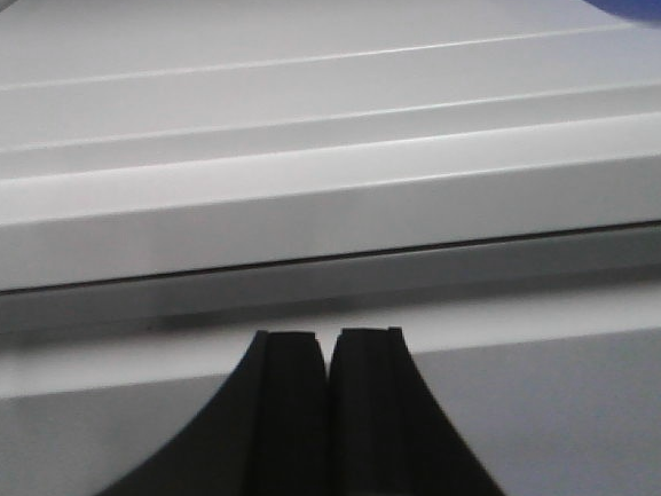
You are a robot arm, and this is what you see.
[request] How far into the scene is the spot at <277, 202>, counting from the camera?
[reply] Approximately 16.1 cm.
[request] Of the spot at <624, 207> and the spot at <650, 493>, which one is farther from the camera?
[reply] The more distant is the spot at <650, 493>.
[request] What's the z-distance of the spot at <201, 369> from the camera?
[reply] Approximately 19.9 cm.
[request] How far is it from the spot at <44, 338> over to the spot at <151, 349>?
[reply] Somewhere around 3.7 cm.
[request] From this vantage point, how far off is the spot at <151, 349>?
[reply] Roughly 20.0 cm from the viewpoint.
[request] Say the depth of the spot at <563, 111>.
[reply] Close to 17.9 cm.
